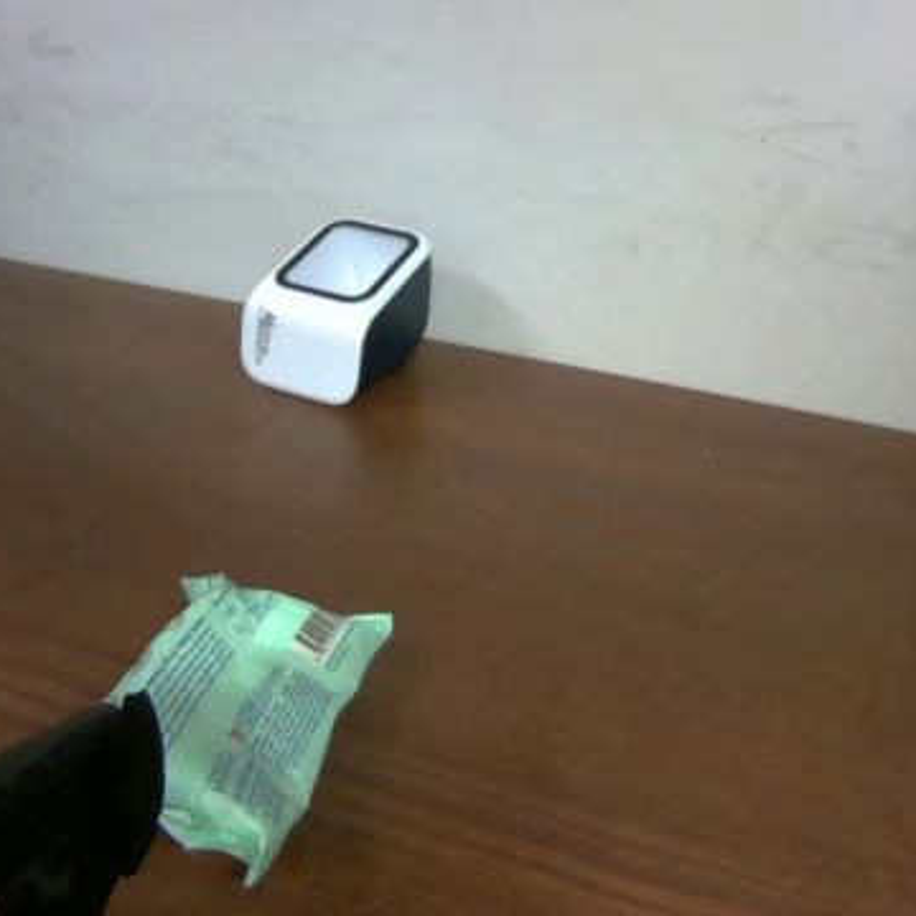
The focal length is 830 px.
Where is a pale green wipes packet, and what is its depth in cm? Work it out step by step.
Pixel: (255, 662)
Opposite edges: (148, 647), (321, 753)
Size in the image = √((321 - 148)² + (753 - 647)²) = 203 px
Actual size ≈ 6.7 cm
Distance = focal length · actual size / size in the image = 830 · 6.7 / 203 = 27.4 cm
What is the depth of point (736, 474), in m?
0.517
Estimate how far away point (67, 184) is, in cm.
66.6
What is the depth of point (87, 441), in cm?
46.7
